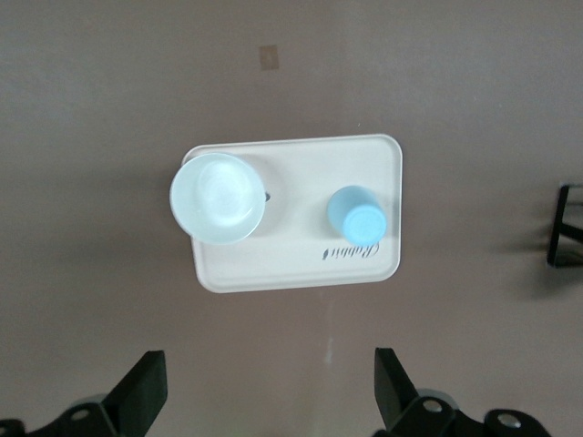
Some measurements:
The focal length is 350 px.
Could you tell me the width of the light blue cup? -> I'd put it at 63 mm.
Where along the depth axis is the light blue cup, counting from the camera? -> I'd estimate 429 mm.
